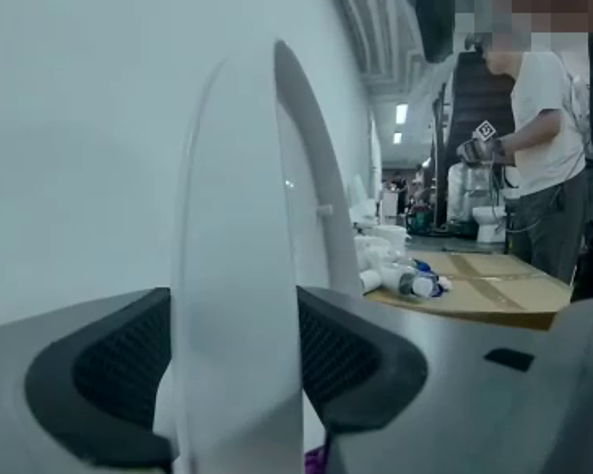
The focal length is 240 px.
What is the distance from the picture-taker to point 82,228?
230 mm

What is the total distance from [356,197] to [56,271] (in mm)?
1910

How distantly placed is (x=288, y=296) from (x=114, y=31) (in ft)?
1.264

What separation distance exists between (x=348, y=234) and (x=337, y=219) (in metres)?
0.024

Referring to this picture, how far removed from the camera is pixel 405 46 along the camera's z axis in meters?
2.379

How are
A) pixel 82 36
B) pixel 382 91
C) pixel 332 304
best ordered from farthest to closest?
pixel 382 91 > pixel 82 36 > pixel 332 304

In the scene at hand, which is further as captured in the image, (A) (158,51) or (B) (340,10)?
(B) (340,10)

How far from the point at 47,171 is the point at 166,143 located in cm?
19.0

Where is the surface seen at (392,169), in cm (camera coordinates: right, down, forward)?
(248.6, -160.7, 618.7)

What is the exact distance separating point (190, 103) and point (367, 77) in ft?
11.845

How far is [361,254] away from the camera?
62.4 cm

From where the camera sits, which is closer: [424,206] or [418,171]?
[424,206]

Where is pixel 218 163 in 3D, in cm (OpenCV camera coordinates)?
(-2.9, -2.8, 8.7)

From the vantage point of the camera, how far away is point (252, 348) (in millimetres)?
85

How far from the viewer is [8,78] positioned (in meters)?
0.100

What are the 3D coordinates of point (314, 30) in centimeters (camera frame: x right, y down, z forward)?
(15.9, -104.7, 101.2)

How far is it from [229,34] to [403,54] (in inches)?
124.57

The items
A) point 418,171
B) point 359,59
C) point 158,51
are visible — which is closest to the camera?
point 158,51

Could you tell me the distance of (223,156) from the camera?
0.286 feet

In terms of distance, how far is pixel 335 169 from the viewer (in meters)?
0.311

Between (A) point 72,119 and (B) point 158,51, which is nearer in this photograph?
(A) point 72,119

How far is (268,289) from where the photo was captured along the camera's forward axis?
0.087 meters

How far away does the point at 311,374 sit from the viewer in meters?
0.090
